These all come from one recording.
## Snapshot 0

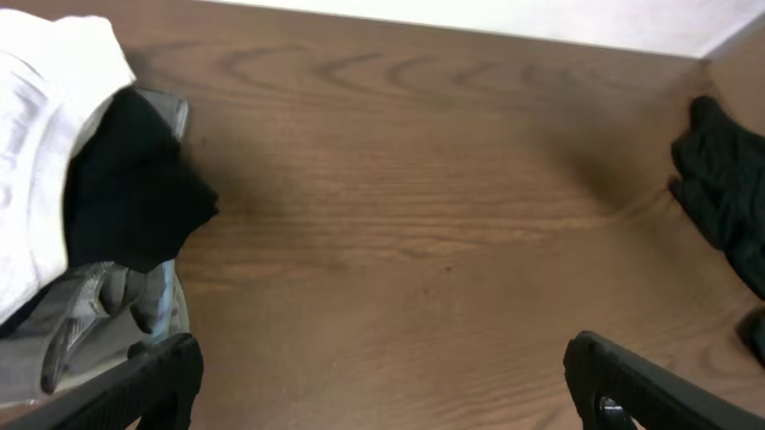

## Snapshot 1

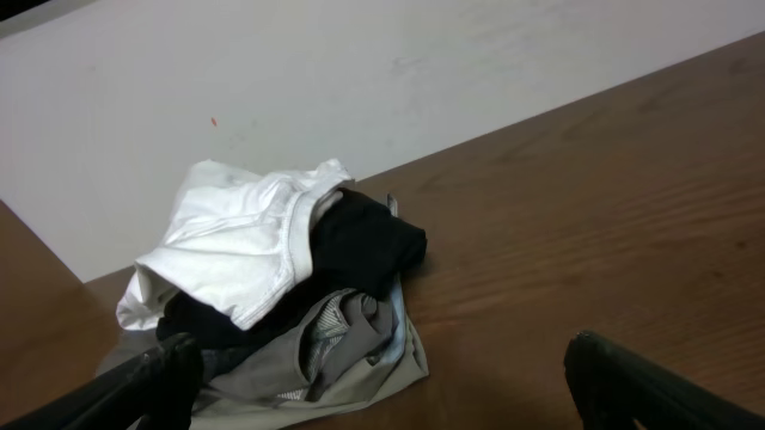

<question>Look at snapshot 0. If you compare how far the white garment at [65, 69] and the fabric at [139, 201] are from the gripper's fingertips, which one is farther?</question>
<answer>white garment</answer>
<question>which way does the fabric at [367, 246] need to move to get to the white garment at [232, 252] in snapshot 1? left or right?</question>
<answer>left</answer>
